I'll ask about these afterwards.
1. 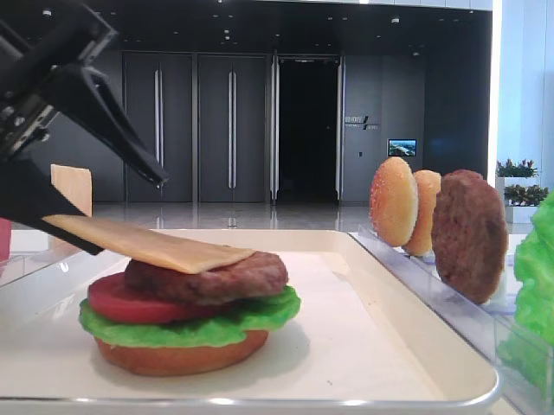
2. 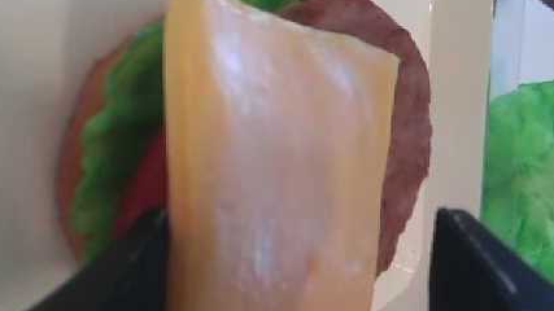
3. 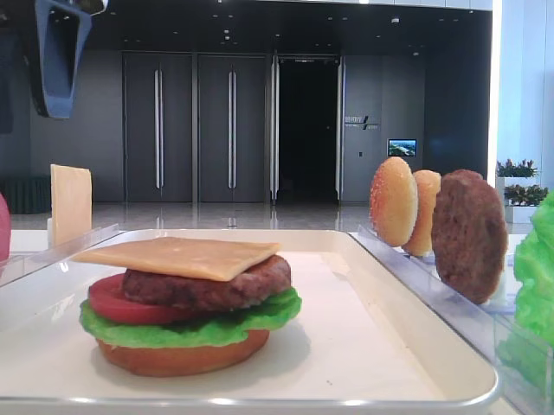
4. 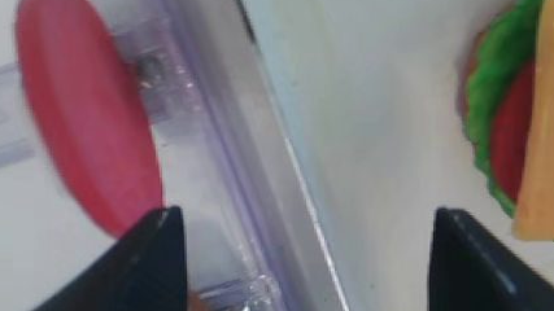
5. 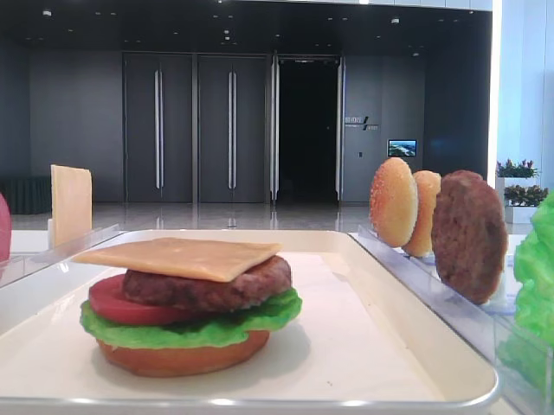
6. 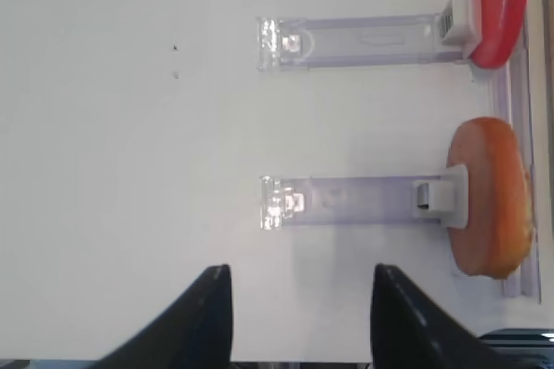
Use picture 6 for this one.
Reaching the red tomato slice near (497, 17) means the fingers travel 114 mm to the right, 60 mm up and 175 mm forward.
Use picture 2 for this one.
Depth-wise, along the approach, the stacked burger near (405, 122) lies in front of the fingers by 68 mm.
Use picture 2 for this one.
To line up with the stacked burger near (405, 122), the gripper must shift right.
